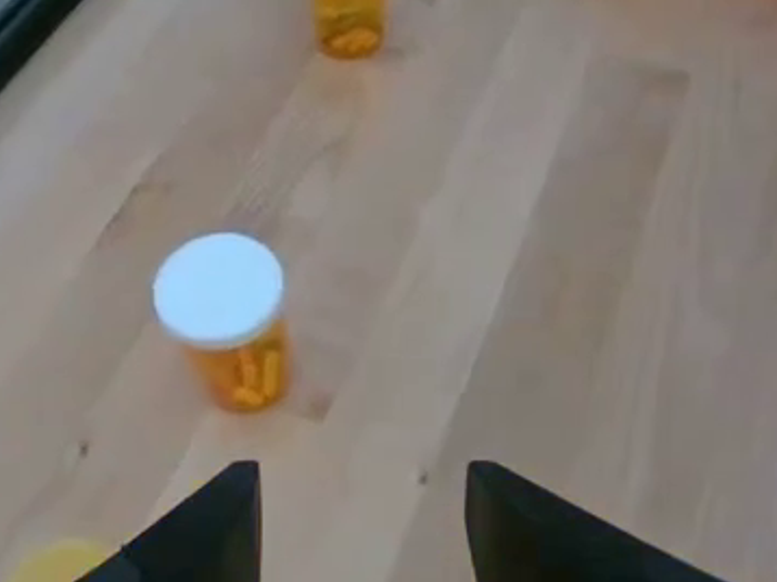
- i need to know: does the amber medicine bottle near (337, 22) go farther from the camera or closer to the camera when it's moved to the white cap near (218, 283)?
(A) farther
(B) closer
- B
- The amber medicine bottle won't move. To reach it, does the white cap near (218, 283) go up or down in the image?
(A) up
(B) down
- A
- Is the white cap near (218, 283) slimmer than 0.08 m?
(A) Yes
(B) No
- A
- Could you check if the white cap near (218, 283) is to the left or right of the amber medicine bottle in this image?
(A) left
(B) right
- A
